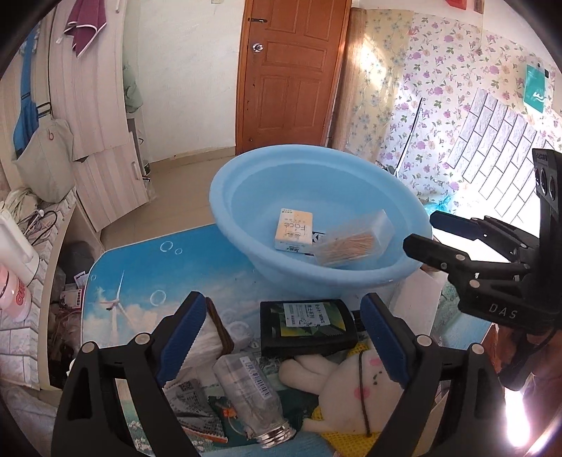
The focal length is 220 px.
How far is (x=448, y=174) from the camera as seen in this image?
41.43 inches

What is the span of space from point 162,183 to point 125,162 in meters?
0.555

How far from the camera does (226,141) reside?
1.542 metres

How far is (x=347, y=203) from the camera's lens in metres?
0.329

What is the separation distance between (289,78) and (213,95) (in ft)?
1.974

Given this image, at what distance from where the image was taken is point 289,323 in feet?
0.609

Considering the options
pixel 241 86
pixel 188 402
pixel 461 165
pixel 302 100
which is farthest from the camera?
pixel 302 100

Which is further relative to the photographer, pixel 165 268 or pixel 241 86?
pixel 241 86

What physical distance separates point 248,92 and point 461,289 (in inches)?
66.19

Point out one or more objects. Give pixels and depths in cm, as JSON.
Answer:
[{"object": "round light-blue plastic basin", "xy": [351, 278], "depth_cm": 14.4}, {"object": "green label", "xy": [305, 328], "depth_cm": 18.0}, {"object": "cream plush rabbit", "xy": [351, 386], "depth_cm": 12.4}, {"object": "barcode", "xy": [254, 377], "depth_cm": 13.6}]

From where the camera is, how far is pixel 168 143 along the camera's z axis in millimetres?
1325

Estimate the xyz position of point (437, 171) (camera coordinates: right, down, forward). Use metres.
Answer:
(1.031, -0.427, 1.116)

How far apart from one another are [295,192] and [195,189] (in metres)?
1.140

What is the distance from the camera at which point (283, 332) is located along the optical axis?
0.577 feet

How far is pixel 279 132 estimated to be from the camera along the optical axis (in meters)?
1.690

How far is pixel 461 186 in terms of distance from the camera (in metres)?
0.986

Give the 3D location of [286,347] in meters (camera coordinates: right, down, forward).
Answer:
(0.003, 0.094, 0.165)

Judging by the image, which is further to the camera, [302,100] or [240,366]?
[302,100]
